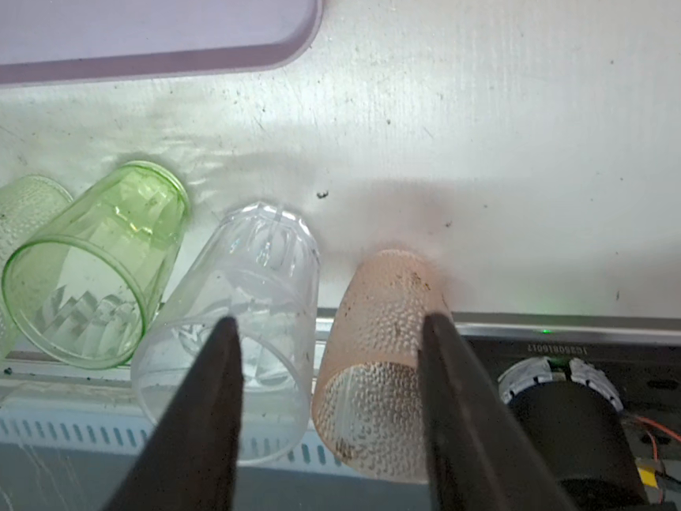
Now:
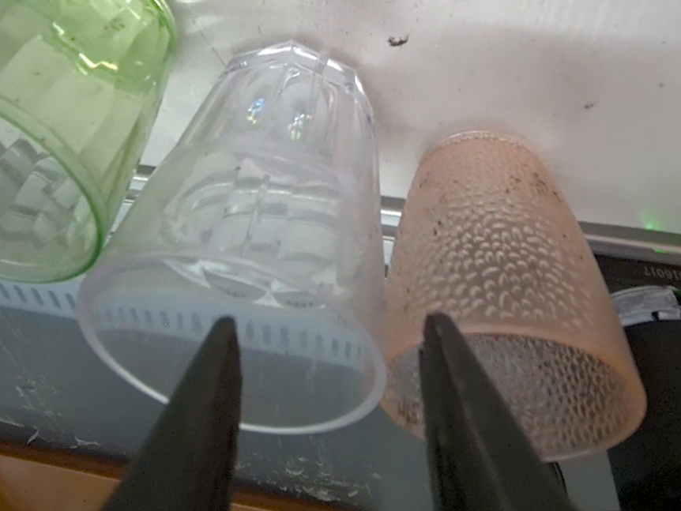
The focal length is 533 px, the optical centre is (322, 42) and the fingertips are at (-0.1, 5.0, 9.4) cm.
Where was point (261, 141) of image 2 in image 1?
[239, 263]
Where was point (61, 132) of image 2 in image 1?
[124, 263]
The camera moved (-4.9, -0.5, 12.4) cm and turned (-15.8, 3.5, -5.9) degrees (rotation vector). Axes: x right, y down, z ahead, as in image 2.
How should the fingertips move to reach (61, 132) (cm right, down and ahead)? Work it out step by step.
Match in image 1: (124, 263)
Lens distortion: small, but non-square pixels can throw off triangulation
Estimated depth: about 12.8 cm
Right of the camera: about -6.3 cm
Down from the camera: about 2.0 cm
From the fingertips = (right, down, depth) - fingertips = (-6.3, 2.0, 12.8) - (-0.1, 5.0, 9.4) = (-6.2, -3.0, 3.4) cm
Would closing now pinch that exact spot? no
